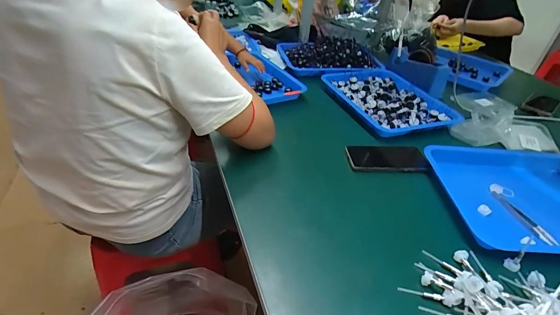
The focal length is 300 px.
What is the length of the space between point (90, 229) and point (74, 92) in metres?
0.298

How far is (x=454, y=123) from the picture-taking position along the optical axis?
2.421 ft

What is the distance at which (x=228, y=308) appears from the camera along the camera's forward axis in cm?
69.9

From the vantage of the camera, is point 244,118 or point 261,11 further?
point 261,11

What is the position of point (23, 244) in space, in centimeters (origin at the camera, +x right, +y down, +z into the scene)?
(-109.4, 37.1, 125.4)

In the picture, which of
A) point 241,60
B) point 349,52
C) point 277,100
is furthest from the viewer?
point 349,52

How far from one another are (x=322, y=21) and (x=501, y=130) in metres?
0.768

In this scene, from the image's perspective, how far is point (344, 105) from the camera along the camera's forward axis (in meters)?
0.785

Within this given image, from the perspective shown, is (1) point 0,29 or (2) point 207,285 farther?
(2) point 207,285

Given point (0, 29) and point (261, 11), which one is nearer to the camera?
point (0, 29)

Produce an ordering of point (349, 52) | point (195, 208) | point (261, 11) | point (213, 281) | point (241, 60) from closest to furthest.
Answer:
point (213, 281) < point (195, 208) < point (241, 60) < point (349, 52) < point (261, 11)

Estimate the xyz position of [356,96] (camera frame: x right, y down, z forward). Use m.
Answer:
(0.205, -0.164, 0.804)

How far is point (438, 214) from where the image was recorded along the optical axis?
0.524m

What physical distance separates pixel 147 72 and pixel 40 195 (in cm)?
36.4

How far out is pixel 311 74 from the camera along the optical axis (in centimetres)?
95.7

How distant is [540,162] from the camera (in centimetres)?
62.6

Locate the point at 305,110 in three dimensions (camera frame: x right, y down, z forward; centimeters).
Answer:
(6.8, -12.5, 79.5)

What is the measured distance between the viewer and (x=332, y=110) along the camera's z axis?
2.586ft

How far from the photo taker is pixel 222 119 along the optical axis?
1.675ft

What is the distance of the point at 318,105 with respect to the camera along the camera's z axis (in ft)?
2.702

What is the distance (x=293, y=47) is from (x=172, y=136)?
686 millimetres

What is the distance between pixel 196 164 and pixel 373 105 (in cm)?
48.6

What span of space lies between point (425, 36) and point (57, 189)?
1.201 meters
